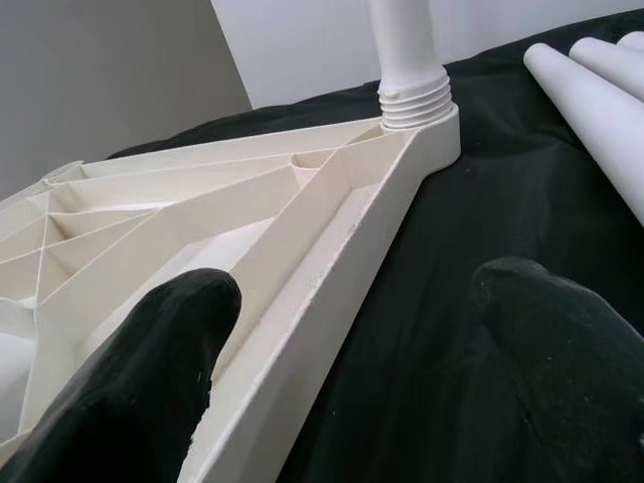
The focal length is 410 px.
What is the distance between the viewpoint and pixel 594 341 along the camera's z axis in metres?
0.06

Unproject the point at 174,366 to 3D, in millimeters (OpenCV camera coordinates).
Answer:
(-25, 22, 69)

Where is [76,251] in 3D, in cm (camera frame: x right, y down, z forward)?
(-16.4, 1.0, 26.9)

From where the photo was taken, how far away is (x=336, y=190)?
0.26 metres

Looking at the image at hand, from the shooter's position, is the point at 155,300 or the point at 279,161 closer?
the point at 155,300

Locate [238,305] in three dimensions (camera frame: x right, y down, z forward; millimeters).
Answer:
(-21, 17, 101)

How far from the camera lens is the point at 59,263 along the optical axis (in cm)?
26.6

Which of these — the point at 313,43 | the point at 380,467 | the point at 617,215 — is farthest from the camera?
the point at 313,43

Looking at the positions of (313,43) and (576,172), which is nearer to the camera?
(576,172)

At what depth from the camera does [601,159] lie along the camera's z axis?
0.663ft

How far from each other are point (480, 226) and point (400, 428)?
119 millimetres

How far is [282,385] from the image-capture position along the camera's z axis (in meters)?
0.13

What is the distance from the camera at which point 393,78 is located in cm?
27.5

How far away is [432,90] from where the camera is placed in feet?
0.89

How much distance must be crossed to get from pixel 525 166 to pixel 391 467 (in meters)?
0.20

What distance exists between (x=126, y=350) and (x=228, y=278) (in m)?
0.03

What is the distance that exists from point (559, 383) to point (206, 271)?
2.84 inches

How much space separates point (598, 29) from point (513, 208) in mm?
322

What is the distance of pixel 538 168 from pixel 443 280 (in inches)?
4.28

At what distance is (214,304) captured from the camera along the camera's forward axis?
3.34 inches

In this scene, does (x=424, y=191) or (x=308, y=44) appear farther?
(x=308, y=44)

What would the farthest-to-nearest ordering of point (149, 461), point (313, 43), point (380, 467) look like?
1. point (313, 43)
2. point (380, 467)
3. point (149, 461)

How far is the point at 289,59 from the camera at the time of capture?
0.56 m
